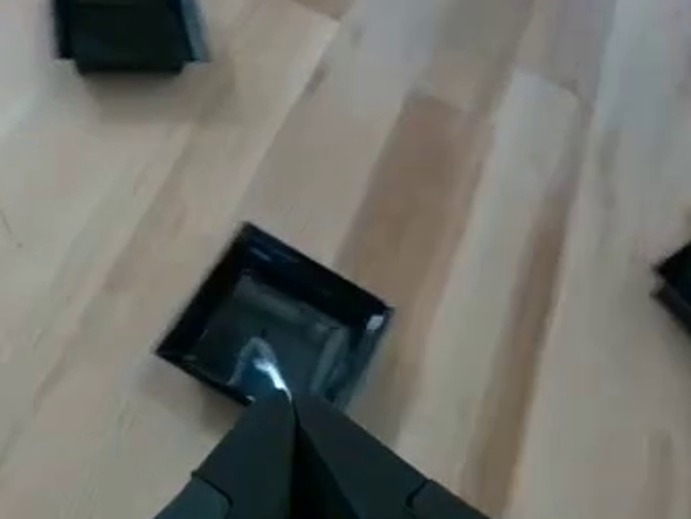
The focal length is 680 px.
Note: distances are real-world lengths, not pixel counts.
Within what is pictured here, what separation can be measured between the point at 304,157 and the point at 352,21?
0.095m

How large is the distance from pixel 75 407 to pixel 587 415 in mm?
186

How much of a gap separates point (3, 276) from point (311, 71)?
16.8 centimetres

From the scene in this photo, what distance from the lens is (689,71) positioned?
0.410m

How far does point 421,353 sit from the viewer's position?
25.5 centimetres

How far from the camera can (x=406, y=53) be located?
1.129 ft

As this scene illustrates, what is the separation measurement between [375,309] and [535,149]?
138 mm

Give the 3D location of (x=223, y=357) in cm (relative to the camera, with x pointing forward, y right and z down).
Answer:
(22.0, -4.1, 3.2)

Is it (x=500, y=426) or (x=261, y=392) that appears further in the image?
(x=500, y=426)

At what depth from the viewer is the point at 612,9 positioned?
42.1 centimetres

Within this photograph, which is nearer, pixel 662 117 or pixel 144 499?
pixel 144 499

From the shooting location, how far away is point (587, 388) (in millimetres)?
272

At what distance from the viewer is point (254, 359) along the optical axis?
8.81 inches

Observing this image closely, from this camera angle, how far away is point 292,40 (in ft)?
1.059

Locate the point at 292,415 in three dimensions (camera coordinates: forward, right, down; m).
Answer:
(0.093, -0.008, 0.022)

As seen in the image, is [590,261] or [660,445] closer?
[660,445]

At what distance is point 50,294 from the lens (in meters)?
0.218

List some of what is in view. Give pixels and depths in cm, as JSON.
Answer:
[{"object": "square plate", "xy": [275, 322], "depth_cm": 23.5}]
